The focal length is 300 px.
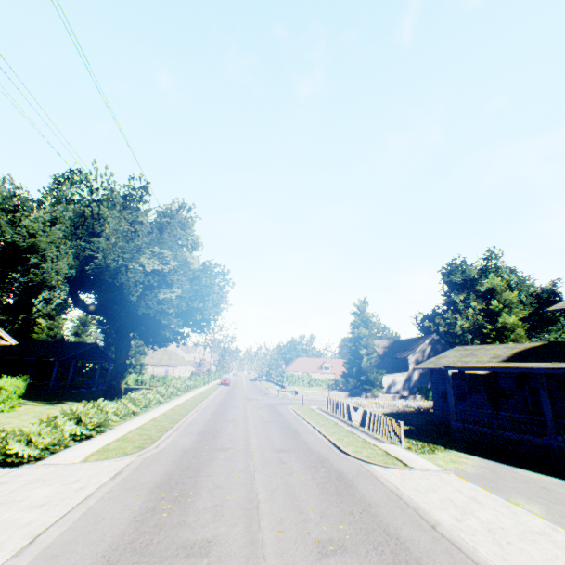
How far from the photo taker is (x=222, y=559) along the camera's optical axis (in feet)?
19.3

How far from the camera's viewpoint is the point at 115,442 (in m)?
13.7

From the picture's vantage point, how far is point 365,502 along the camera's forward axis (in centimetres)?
882

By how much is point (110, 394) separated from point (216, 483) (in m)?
24.7

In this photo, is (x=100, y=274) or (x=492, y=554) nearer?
(x=492, y=554)

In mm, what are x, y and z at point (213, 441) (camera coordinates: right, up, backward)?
(-3513, -8114, -15241)

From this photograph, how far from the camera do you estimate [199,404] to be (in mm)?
28250

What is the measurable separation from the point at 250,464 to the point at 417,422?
1873cm

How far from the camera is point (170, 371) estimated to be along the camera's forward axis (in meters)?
75.3

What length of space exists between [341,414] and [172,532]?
2092 cm

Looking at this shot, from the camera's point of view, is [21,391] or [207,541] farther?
[21,391]

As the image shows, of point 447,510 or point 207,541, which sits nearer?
point 207,541

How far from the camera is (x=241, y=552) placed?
20.2 feet

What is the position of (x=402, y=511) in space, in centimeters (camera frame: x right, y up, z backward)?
(333, -639, -833)

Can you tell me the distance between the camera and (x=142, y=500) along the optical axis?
8.21 meters

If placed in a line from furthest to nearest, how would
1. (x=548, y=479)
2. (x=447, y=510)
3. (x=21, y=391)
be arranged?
(x=21, y=391)
(x=548, y=479)
(x=447, y=510)

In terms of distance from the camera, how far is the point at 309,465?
12042mm

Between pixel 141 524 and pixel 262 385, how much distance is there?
65.2 meters

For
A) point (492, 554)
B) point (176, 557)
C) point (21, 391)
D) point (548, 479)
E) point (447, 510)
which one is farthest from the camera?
point (21, 391)

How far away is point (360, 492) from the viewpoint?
9.56 meters

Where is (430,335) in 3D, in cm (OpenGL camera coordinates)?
(2684, -963, -5382)

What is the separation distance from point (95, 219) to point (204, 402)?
2063 cm

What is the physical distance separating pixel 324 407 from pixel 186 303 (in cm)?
1794
